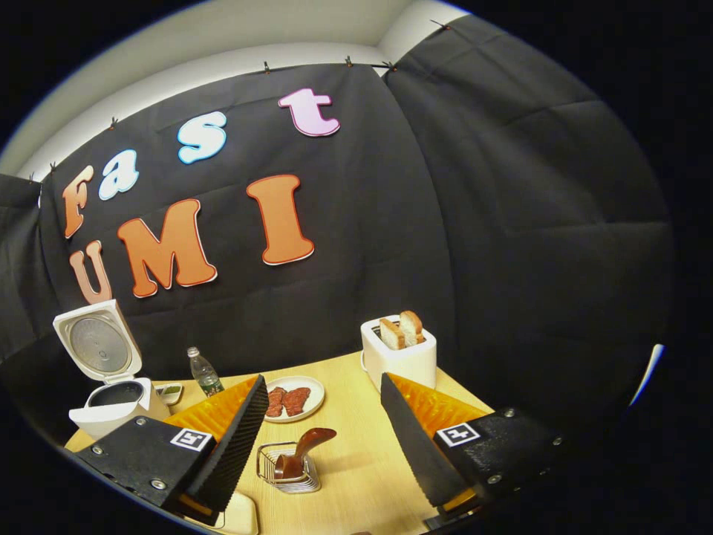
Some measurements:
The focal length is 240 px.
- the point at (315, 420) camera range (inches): 16
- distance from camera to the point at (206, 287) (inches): 25
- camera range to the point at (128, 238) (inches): 21
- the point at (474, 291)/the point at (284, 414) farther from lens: point at (474, 291)
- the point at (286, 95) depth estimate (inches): 25
